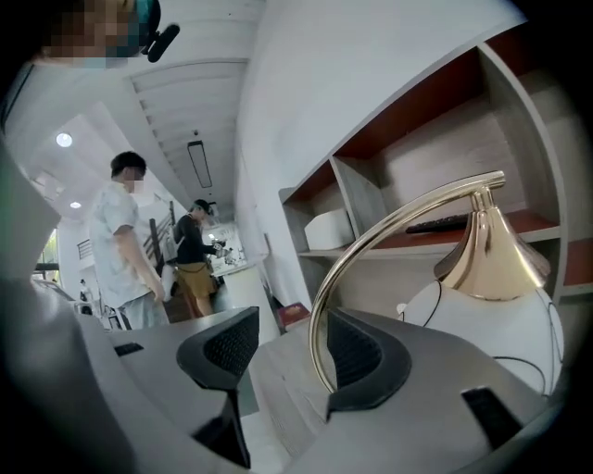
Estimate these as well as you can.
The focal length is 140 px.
Question: From the camera, how far is the point at (307, 133)? In millimetres, please.
Answer: 497

Question: Tell me if the point at (402, 235) is nearer to the camera than 570 millimeters. Answer yes or no.
Answer: Yes.

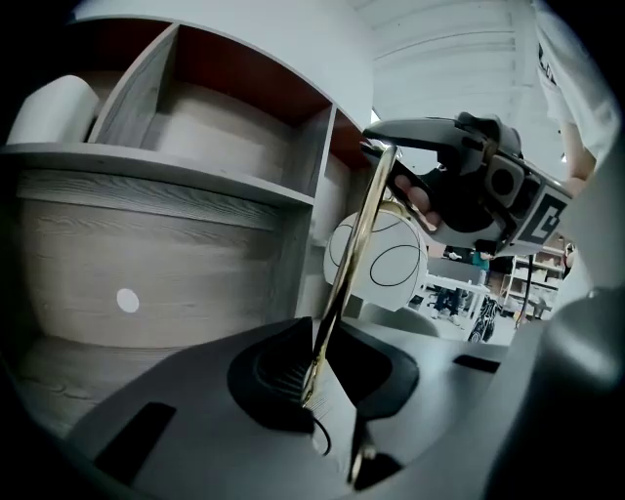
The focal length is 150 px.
Question: From the camera, how far is the point at (262, 228)? In millimetres, please.
Answer: 323

Question: Tell me if the point at (295, 297) is nearer to the camera than 390 millimeters. Answer yes or no.
Answer: Yes.

